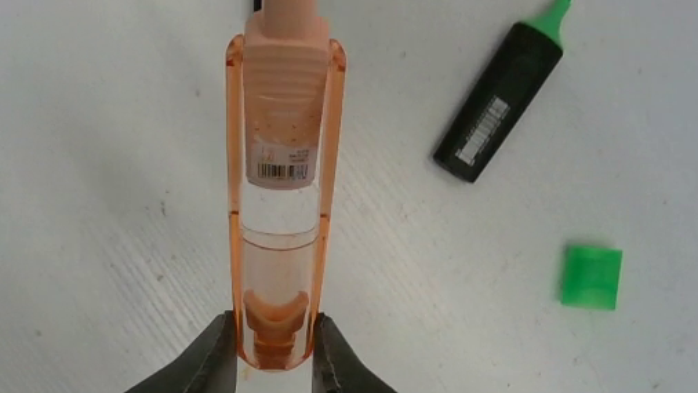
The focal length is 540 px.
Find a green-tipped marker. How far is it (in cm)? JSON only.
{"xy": [529, 53], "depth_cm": 24.7}
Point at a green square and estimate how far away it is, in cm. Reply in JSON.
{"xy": [591, 279], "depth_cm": 26.4}
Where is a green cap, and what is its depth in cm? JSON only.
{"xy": [548, 24], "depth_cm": 25.0}
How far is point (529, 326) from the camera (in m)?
0.278
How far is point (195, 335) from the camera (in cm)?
26.8
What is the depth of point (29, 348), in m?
0.264
